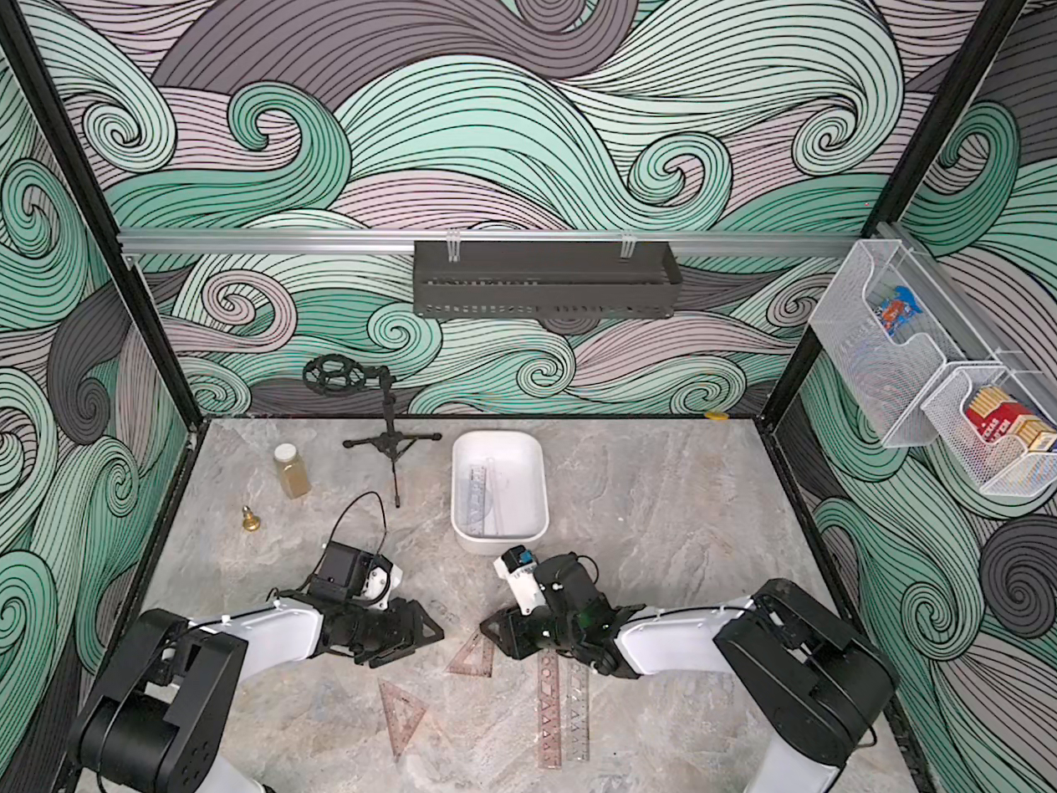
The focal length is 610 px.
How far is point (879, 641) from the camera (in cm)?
96.8
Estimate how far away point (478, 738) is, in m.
0.842
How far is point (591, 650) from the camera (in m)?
0.716
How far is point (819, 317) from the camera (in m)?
0.964
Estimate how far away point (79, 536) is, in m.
0.909
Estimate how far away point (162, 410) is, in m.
1.166
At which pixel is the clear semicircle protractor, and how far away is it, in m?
(478, 496), 1.107 m
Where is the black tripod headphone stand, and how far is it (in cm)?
(338, 376), 97.0 cm
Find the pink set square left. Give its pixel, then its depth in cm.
(404, 714), 85.6 cm
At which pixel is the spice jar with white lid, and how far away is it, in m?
(295, 483), 1.087 m
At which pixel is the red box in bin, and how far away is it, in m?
(998, 418), 0.666 m
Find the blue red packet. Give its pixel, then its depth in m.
(896, 311), 0.853 m
